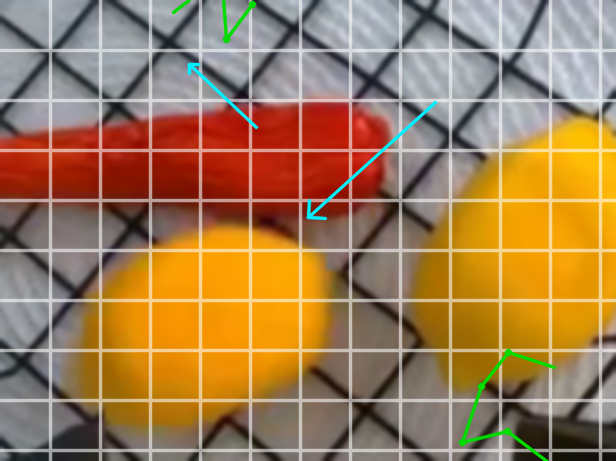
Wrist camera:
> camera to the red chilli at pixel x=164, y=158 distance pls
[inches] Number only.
9.7
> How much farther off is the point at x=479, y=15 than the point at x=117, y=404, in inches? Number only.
2.6
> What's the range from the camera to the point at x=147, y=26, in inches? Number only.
11.0
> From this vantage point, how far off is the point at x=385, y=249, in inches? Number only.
10.2
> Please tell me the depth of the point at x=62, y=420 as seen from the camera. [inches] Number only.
9.9
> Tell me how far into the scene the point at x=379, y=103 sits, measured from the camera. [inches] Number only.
10.6
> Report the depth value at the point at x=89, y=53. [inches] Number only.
11.0
